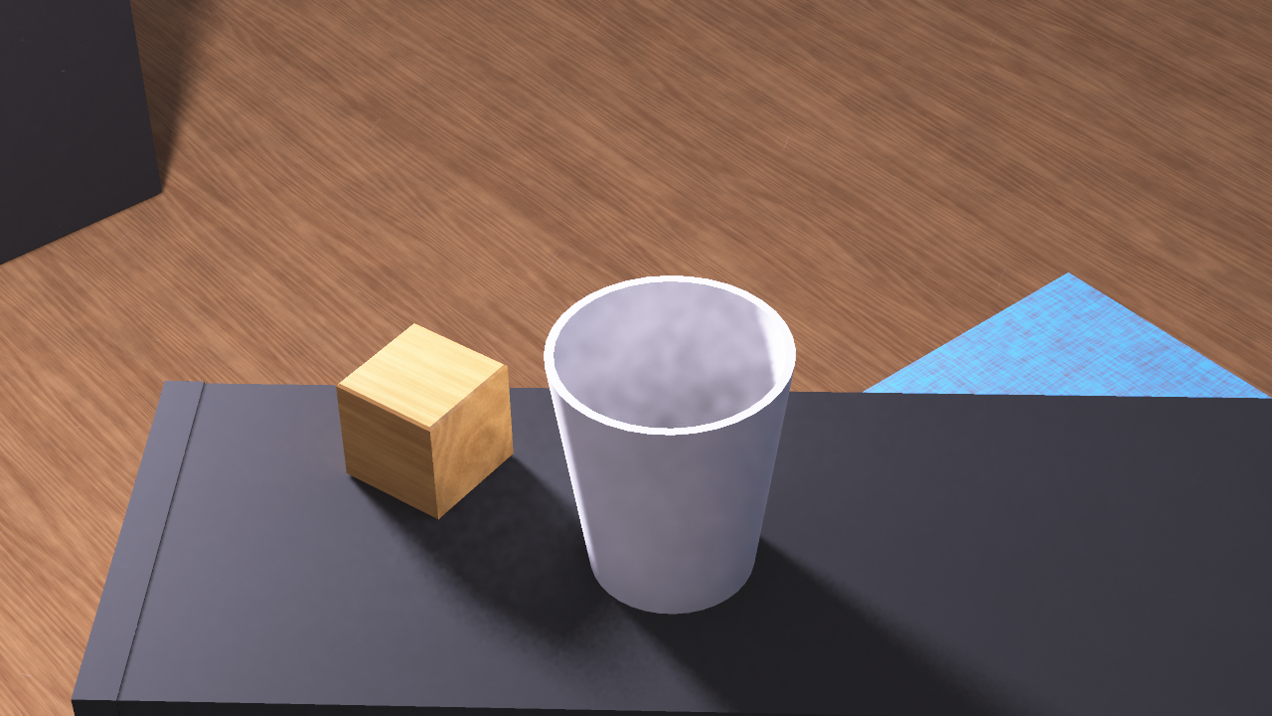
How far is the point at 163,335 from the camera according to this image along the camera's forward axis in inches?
110.49

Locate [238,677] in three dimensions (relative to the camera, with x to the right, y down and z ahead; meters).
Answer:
(-0.126, 0.101, 0.800)

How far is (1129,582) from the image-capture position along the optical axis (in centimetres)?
82.6

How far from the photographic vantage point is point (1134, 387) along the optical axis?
1.664 meters

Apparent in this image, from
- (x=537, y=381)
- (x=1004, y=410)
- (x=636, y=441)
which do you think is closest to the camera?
(x=636, y=441)

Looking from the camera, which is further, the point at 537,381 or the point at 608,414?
the point at 537,381

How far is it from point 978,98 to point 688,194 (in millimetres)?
413

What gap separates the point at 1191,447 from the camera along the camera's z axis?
877 millimetres

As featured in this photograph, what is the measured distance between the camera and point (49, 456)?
265.1 cm

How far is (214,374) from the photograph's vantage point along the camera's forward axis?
2.752 meters

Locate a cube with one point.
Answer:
(425, 420)

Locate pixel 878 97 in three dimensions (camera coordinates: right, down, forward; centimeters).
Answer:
(30.3, -32.4, 314.8)

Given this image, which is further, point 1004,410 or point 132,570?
point 1004,410

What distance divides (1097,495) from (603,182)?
7.165 feet

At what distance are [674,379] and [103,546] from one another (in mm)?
1807

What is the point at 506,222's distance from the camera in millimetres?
2960

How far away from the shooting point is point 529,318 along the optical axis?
2.817m

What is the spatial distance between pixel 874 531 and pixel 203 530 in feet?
0.743
